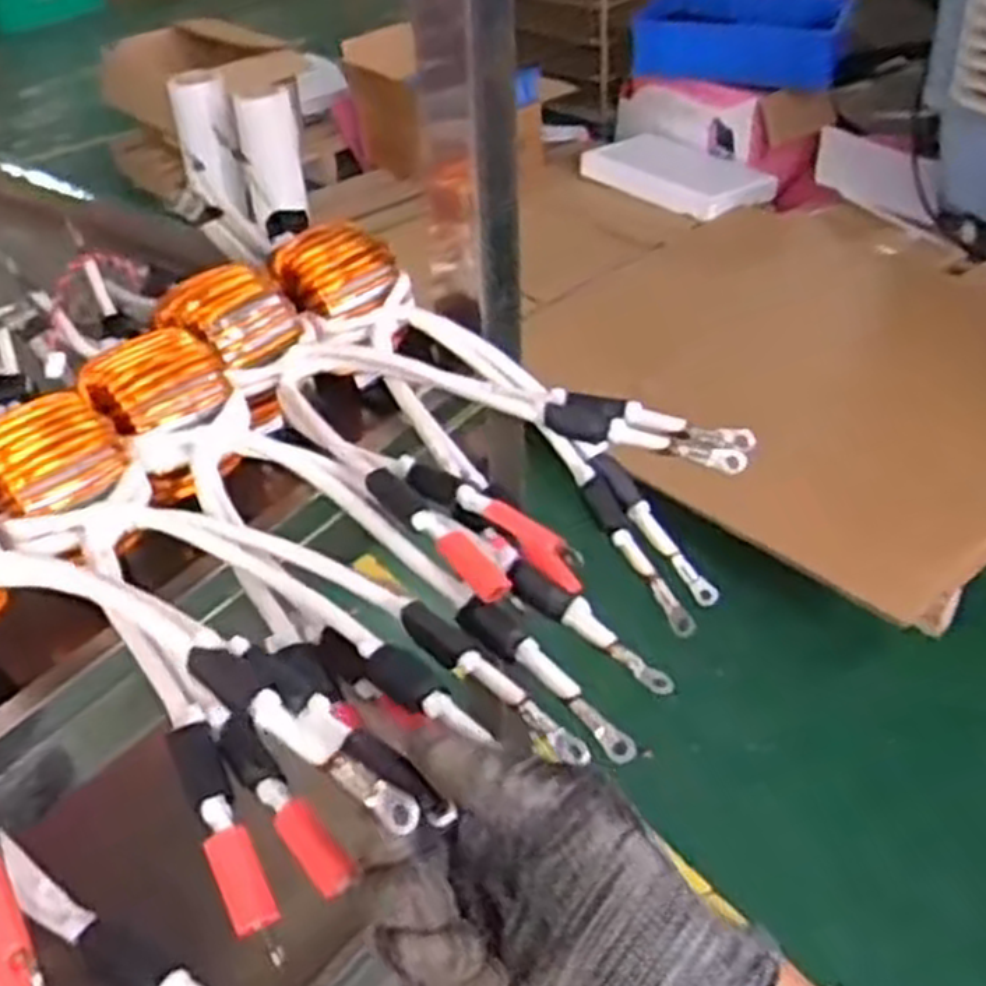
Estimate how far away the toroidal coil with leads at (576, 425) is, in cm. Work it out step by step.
Endpoints: (274, 234), (718, 604)
Real size ≈ 31.0 cm
Size in pixels = √((718 − 274)² + (604 − 234)²) = 578 px
Focal length ≈ 1090 px
Depth = focal length × real size ÷ size in pixels = 1090 × 31.0 ÷ 578 = 58.5 cm
